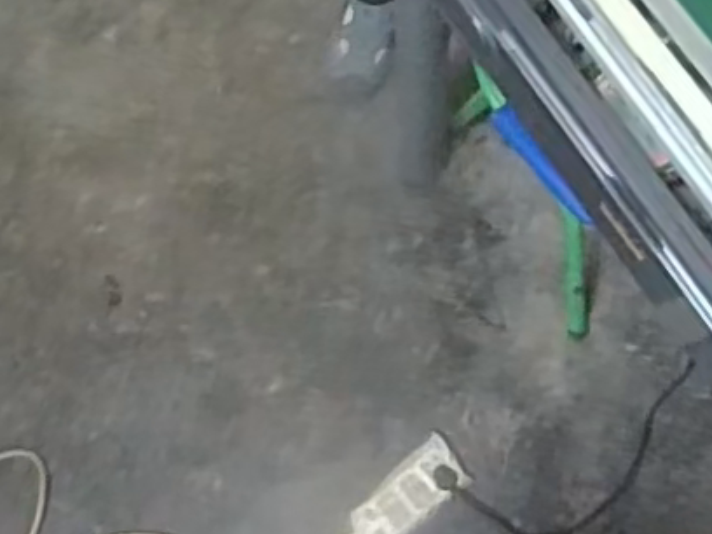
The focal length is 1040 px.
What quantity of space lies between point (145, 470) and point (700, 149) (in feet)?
3.240

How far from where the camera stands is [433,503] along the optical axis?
4.943 feet

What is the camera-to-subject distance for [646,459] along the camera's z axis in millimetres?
1547

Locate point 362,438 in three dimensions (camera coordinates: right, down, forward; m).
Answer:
(0.011, 0.257, 1.561)

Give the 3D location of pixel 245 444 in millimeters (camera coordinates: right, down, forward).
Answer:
(-164, 266, 1580)

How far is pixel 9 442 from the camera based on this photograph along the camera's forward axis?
158.8 cm

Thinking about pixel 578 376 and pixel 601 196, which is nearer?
pixel 601 196

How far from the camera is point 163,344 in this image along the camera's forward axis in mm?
1617

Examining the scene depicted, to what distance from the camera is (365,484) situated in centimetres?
153.8

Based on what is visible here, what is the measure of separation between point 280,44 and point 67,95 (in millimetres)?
369

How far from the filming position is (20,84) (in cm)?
179.3

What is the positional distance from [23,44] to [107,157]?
0.272 m

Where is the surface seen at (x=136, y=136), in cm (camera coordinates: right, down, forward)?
(-35.9, -21.5, 173.5)

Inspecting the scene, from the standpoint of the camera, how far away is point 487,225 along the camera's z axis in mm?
1659

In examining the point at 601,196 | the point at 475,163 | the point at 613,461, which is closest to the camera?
the point at 601,196

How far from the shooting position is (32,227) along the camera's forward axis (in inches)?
66.98

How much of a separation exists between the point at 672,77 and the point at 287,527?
880 millimetres

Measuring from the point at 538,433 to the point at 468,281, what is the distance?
0.262m

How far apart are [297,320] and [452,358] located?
24.8 cm

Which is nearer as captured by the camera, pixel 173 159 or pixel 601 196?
pixel 601 196

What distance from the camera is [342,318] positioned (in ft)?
5.259

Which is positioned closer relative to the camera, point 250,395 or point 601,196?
point 601,196

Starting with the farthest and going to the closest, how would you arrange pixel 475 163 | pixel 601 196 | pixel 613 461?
pixel 475 163
pixel 613 461
pixel 601 196
